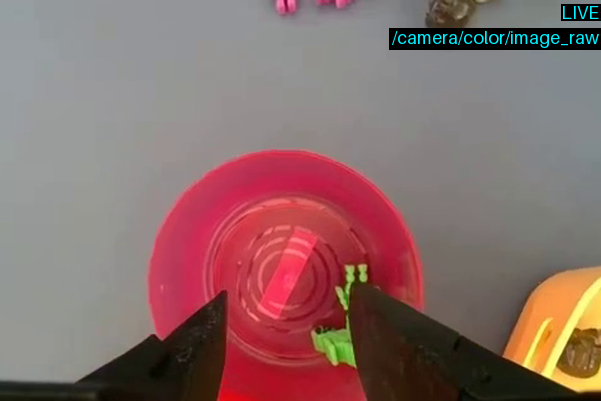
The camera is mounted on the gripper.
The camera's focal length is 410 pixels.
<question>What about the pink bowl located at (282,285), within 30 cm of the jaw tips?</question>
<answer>Yes.</answer>
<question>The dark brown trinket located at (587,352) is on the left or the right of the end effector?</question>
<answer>right</answer>
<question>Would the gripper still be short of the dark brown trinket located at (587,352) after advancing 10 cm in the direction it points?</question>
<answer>No.</answer>
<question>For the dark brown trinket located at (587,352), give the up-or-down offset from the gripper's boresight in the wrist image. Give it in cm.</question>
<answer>down 5.3</answer>
